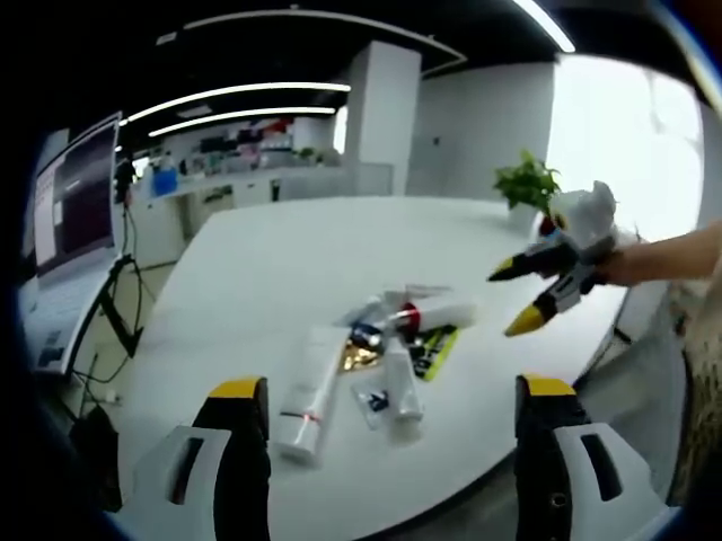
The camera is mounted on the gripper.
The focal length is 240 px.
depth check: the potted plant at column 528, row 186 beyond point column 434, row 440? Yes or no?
yes
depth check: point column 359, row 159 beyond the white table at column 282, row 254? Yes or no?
yes
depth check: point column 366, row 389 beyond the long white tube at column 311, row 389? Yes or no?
yes
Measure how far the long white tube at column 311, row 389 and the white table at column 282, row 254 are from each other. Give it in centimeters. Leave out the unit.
41
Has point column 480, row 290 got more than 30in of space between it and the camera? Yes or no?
no
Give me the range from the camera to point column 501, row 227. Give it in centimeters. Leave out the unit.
97
